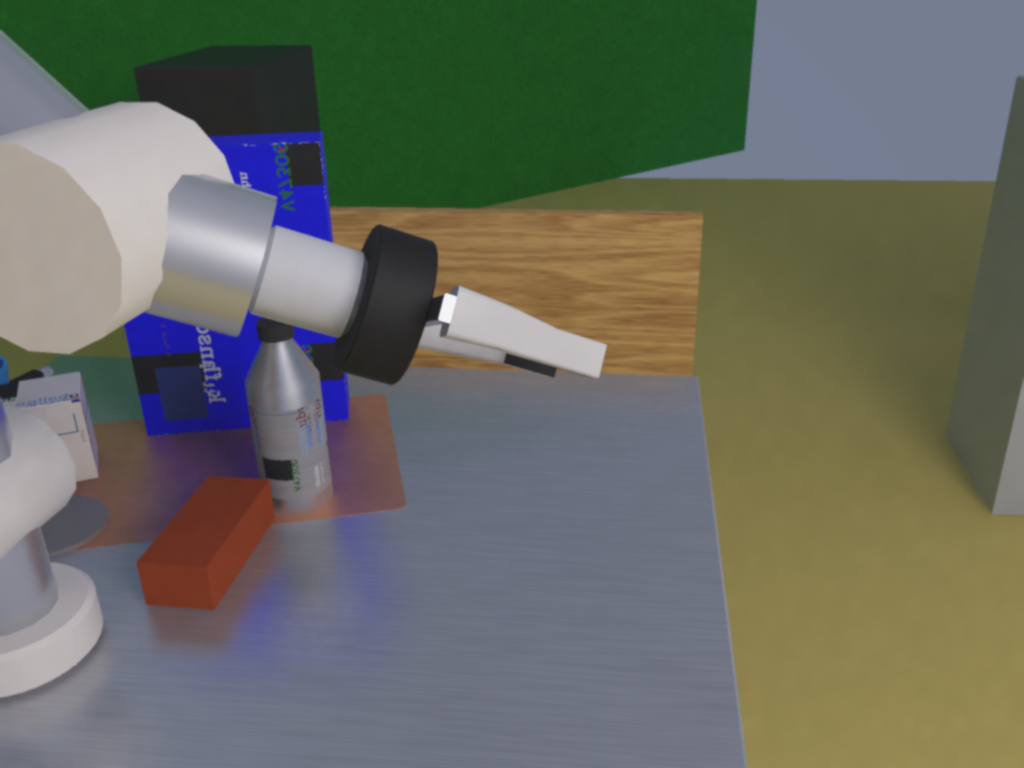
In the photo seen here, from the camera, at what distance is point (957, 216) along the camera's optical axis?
4.385 m

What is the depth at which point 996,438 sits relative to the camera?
216.9cm

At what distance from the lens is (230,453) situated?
932 millimetres

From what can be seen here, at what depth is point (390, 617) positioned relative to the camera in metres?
0.705

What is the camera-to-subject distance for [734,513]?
221.1 cm

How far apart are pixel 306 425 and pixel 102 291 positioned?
43.7 centimetres

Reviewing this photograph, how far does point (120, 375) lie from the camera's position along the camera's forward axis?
110.5cm

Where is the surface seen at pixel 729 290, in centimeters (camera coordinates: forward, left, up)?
(355.9, -81.2, 34.9)

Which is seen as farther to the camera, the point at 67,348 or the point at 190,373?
the point at 190,373

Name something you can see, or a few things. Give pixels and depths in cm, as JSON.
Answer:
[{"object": "bottle", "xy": [288, 421], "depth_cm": 79.4}]

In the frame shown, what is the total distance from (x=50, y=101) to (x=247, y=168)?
47.1 centimetres

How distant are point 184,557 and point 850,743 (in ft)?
4.195

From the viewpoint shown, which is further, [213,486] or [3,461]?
[213,486]

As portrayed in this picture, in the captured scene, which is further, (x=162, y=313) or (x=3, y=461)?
(x=3, y=461)

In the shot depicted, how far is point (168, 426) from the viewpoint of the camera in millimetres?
966

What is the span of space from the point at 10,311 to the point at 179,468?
54.4 centimetres

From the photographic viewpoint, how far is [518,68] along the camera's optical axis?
4.551 metres

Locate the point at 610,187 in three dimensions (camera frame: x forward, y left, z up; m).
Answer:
(5.002, -0.517, 1.030)
